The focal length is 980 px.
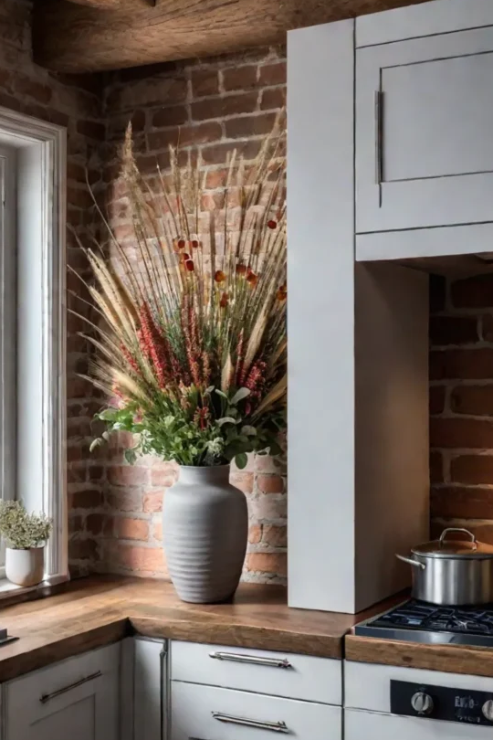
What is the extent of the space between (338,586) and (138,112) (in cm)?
193

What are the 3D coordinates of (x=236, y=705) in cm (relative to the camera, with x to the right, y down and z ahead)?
(-3, 94, 273)

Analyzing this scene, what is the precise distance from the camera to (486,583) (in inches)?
110

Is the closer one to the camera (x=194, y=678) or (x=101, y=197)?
(x=194, y=678)

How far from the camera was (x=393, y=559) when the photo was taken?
121 inches

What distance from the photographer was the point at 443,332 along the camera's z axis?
323cm

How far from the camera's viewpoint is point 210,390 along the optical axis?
9.81 feet

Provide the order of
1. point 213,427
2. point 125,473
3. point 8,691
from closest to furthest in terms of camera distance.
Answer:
point 8,691 → point 213,427 → point 125,473

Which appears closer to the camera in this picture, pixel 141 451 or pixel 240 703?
pixel 240 703

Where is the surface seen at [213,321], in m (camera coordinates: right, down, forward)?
(-0.10, -0.15, 3.09)

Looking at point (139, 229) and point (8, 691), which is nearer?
point (8, 691)

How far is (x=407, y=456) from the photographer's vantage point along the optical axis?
122 inches

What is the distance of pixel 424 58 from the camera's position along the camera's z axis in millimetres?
2756

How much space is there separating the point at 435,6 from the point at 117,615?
1969mm

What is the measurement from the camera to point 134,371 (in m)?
3.09

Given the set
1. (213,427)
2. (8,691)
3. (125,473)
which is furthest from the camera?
(125,473)

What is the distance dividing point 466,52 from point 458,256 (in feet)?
1.80

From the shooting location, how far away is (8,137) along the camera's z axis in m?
3.40

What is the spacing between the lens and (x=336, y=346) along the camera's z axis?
286cm

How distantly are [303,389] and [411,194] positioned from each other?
2.09 feet

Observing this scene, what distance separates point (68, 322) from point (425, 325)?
1.29m

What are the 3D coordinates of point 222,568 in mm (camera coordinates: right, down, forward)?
(-74, 611, 3018)

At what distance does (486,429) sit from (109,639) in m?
1.33
